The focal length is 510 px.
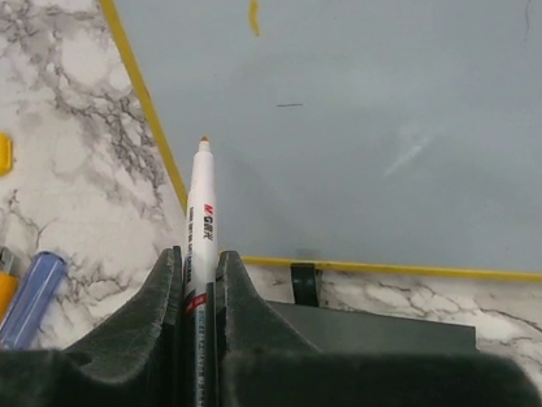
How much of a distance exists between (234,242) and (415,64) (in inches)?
5.50

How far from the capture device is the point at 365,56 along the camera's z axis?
20.2 cm

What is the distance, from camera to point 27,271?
34.0cm

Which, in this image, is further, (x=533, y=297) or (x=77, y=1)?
(x=77, y=1)

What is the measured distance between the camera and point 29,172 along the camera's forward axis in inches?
16.00

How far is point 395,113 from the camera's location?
217 millimetres

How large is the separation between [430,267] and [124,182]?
0.735 feet

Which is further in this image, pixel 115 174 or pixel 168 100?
pixel 115 174

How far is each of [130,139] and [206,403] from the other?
12.96 inches

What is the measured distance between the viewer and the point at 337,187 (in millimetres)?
250

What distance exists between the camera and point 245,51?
0.690 ft

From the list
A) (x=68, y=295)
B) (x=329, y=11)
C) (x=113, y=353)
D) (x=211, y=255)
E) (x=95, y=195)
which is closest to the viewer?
(x=113, y=353)

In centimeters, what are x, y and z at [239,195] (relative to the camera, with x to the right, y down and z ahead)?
(-1.7, -0.4, 26.6)

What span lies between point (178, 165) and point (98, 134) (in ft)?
0.578

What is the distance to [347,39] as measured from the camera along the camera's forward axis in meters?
0.199

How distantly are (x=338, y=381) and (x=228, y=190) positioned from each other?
234 mm

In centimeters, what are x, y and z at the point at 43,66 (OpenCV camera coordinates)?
(-21.6, -12.9, 46.4)

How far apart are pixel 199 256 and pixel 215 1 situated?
0.109 meters

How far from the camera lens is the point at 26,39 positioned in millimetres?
492

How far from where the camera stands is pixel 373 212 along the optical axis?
0.255 meters

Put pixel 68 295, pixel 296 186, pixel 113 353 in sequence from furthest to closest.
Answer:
pixel 68 295 → pixel 296 186 → pixel 113 353

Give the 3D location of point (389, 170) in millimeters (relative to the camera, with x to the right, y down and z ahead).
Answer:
(53, -15, 238)

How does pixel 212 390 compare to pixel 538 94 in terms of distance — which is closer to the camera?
pixel 212 390
